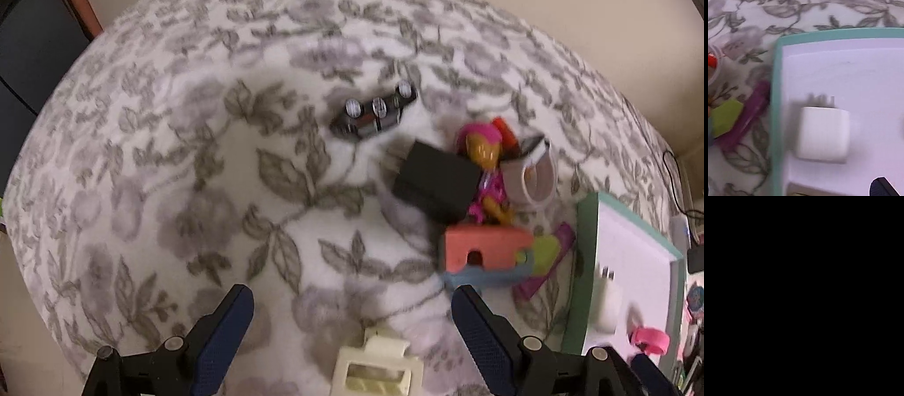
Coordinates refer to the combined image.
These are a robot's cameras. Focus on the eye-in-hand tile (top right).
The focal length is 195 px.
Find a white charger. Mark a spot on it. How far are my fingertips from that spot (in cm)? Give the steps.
Where the fingertips would meet: pixel (788, 174), depth ≈ 12.9 cm
White charger: pixel (823, 135), depth ≈ 14.6 cm
Ahead = object depth - fingertip depth = 14.6 - 12.9 = 1.7 cm
Right of the fingertips ≈ 2.6 cm
Down from the fingertips ≈ -2.5 cm
Distance = √(ahead² + right² + down²) = √(1.7² + 2.6² + (-2.5)²) = 4.0 cm
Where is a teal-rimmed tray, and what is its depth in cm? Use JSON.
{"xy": [777, 119], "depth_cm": 16.2}
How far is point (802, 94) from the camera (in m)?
0.190
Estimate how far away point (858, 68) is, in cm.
18.5
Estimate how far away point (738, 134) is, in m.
0.184
